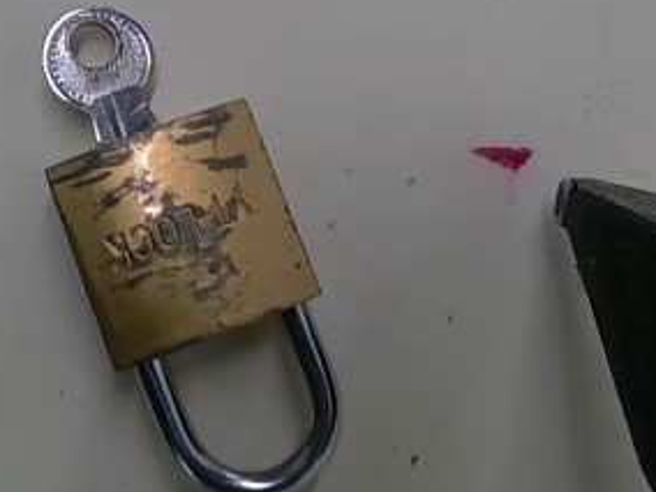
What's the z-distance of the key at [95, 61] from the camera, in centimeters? 10.6 centimeters
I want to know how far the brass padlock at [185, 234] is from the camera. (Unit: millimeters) 97 millimeters
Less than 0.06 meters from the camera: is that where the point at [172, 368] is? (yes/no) No
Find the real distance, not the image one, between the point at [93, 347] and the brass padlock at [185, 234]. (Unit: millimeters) 19 millimeters
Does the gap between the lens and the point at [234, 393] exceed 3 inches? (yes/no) Yes
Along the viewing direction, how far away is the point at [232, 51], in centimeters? 11.0 centimeters
